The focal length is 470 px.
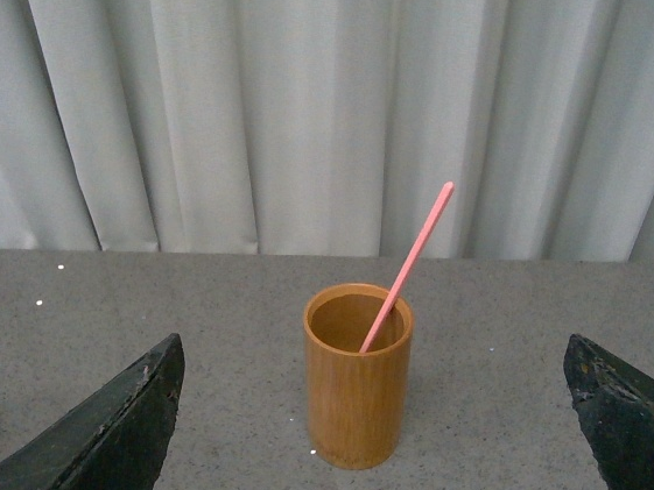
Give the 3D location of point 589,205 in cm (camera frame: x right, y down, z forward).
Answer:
(36.2, -5.5, 63.6)

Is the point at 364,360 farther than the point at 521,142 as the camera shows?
No

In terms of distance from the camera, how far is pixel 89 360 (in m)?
0.480

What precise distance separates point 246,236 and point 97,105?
24.2 centimetres

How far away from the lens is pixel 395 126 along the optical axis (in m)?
0.587

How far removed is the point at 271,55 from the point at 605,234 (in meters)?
0.504

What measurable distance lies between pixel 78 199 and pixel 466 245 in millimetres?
544

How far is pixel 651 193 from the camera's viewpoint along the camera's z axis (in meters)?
0.585

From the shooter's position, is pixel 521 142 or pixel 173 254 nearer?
pixel 521 142

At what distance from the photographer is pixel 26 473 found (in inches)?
2.45

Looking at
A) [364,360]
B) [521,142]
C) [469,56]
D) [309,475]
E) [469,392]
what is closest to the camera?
[364,360]

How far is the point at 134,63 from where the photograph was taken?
0.548 meters

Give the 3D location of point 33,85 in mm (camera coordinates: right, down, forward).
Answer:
(-343, -186, 535)

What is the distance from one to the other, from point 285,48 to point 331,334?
33.6 cm

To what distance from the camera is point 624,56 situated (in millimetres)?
540

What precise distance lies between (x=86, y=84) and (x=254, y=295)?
0.309 meters

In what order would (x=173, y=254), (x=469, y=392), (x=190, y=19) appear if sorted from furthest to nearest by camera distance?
(x=173, y=254), (x=190, y=19), (x=469, y=392)

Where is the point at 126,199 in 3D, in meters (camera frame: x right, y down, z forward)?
(-0.263, -0.060, 0.606)

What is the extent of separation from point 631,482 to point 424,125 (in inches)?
21.19

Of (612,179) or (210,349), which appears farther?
(612,179)

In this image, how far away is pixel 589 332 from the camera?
0.518 meters

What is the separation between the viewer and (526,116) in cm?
58.1

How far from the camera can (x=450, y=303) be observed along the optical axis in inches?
22.10
